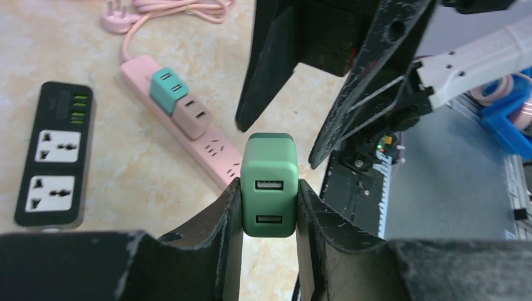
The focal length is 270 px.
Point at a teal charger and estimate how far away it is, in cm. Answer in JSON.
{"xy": [268, 170], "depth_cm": 11.6}
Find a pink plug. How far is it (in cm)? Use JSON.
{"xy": [118, 20], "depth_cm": 37.5}
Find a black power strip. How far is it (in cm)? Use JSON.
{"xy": [50, 202], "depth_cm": 25.6}
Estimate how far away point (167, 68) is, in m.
0.316
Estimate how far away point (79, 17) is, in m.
0.370
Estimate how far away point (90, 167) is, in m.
0.308
